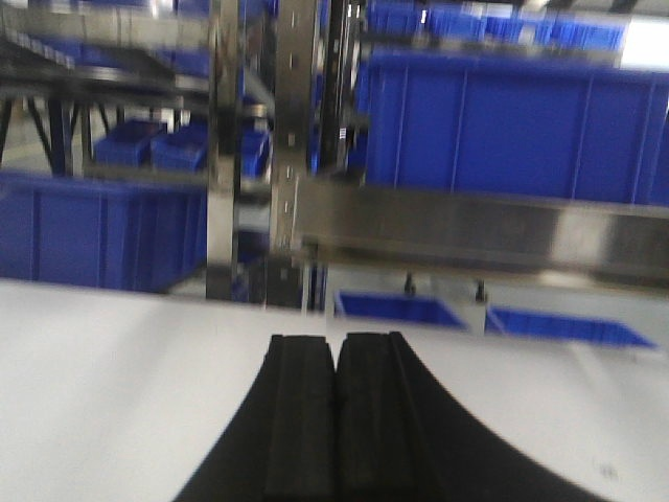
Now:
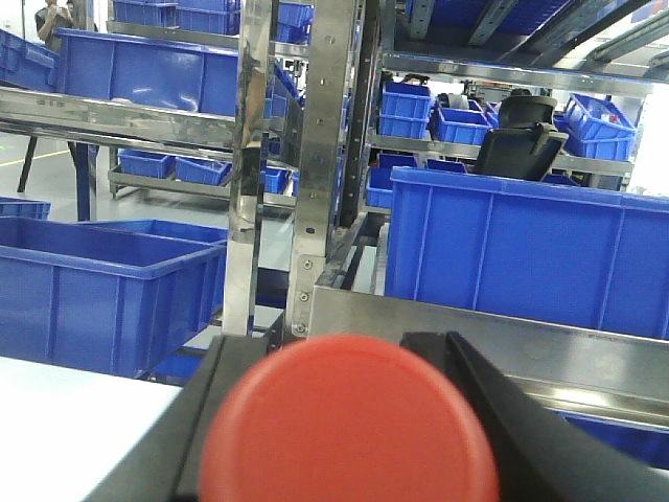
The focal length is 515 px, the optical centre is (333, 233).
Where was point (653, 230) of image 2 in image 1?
[620, 99]
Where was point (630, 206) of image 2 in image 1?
[596, 77]
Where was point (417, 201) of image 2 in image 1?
[393, 86]
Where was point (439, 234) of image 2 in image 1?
[416, 118]
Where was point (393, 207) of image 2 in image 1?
[370, 97]
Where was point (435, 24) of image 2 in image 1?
out of view
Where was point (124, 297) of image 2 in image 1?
[107, 218]
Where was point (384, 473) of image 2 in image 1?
out of view
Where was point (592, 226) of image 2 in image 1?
[561, 99]
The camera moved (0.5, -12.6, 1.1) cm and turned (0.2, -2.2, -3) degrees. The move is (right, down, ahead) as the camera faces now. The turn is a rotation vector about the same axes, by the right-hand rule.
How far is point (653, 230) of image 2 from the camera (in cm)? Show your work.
Same point in image 1: (620, 99)
Lens distortion: small
Without the rotation = (620, 99) rotated by (-0.2, 2.2, 3) degrees = (653, 114)
Disparity in y = 114 - 230 = -116 px
Pixels from centre = 114 - 233 = -119 px
Depth = (focal length * move down - pixels from centre * move ahead) / disparity = (515 * (-12.6) - (-119) * 1.1) / (-116) = (-6489 - (-130.9)) / (-116) = -6358.1 / (-116) = 54.8 cm
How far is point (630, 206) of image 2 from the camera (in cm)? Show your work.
Same point in image 1: (596, 77)
Lens distortion: small
Without the rotation = (596, 77) rotated by (-0.2, 2.2, 3) degrees = (629, 90)
Disparity in y = 90 - 206 = -116 px
Pixels from centre = 90 - 233 = -143 px
Depth = (focal length * move down - pixels from centre * move ahead) / disparity = (515 * (-12.6) - (-143) * 1.1) / (-116) = (-6489 - (-157.3)) / (-116) = -6331.7 / (-116) = 54.6 cm
